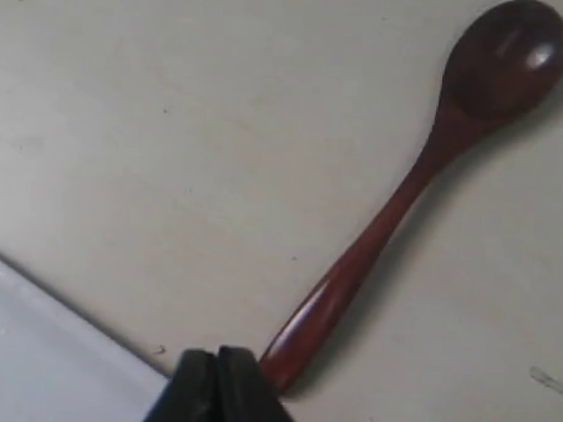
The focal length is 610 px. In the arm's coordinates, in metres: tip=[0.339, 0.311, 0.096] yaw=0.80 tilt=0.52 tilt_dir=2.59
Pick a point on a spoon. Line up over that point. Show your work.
Spoon: pixel (409, 192)
Going straight down, the gripper lands at: (250, 359)
Offset right in the image: about 0.058 m
Offset up in the image: about 0.062 m
Image right, in the arm's axes = (cos(yaw), sin(yaw)) = (cos(0.80), sin(0.80)) = (0.697, 0.717)
Image up, in the arm's axes = (-sin(yaw), cos(yaw)) = (-0.717, 0.697)
Move = offset right * image right + offset up * image up = 0.058 * (0.697, 0.717) + 0.062 * (-0.717, 0.697) = (-0.004, 0.085) m
New position = tip + move = (0.339, 0.311) + (-0.004, 0.085) = (0.335, 0.396) m
Distance to move = sqrt((-0.004)^2 + 0.085^2) = 0.085 m
Lined up before the move (within 0.02 m)? 0.085 >= 0.02, so no
